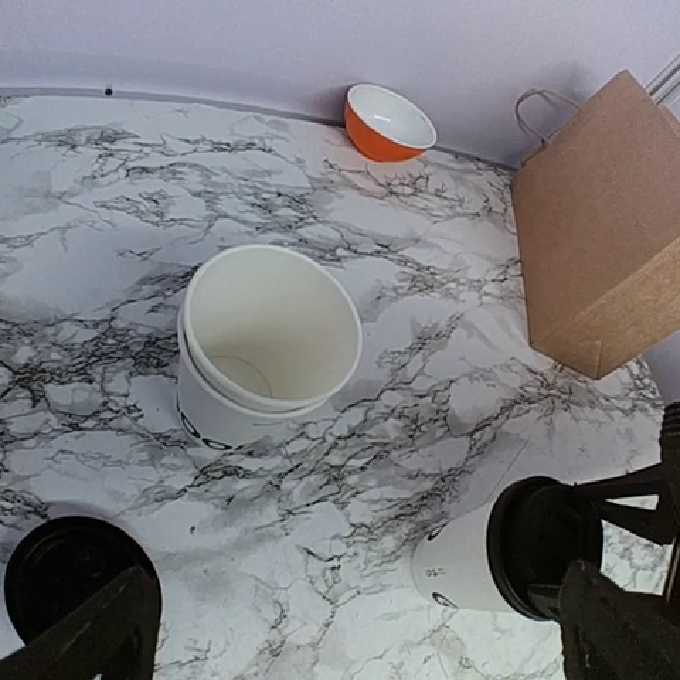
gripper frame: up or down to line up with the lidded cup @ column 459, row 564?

To aim directly at the lidded cup @ column 459, row 564, the end effector must shift, in its own frame, down.

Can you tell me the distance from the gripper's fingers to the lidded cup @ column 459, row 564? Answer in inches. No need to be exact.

The fingertips are 8 inches from the lidded cup @ column 459, row 564.

